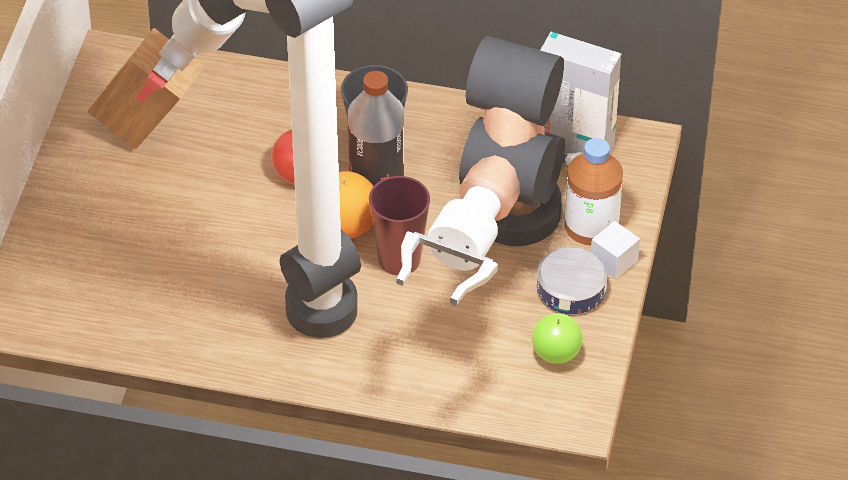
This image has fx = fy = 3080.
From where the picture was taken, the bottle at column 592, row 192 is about 3.7 m away.
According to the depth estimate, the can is 3.7 m from the camera.
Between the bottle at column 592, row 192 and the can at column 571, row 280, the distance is 0.1 m.
